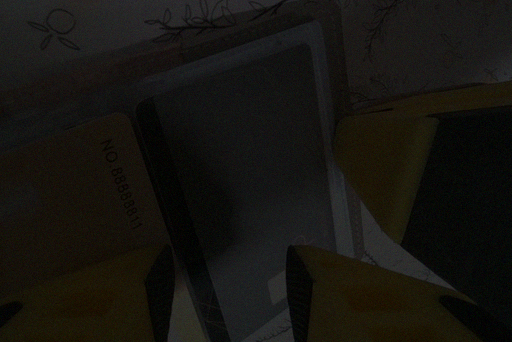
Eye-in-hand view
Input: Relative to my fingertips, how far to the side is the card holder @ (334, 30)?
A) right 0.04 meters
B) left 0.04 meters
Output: A)
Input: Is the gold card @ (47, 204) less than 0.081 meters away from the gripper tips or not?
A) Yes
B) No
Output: A)
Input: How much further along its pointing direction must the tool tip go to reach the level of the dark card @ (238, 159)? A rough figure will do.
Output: 0.02 meters.
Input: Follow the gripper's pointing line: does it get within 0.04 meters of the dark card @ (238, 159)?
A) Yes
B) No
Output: A)
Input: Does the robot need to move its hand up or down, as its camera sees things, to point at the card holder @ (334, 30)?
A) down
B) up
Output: B)
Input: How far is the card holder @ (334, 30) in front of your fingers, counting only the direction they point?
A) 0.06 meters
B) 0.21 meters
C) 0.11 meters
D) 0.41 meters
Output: A)
